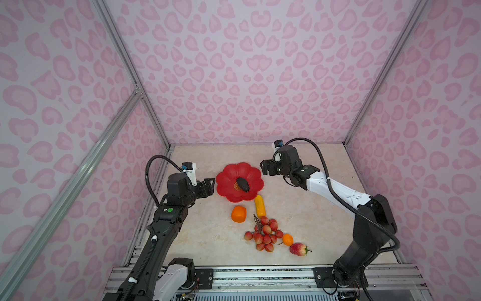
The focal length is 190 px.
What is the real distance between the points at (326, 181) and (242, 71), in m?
0.664
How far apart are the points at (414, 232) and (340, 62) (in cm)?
81.3
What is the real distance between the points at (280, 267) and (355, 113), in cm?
93.3
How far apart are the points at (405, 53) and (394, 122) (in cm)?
29.0
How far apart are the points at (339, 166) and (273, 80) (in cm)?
63.0
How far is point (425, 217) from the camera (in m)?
0.740
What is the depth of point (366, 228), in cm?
45.4
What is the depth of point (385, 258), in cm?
80.5
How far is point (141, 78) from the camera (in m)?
0.930
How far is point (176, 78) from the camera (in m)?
0.937
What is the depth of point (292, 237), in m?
0.851
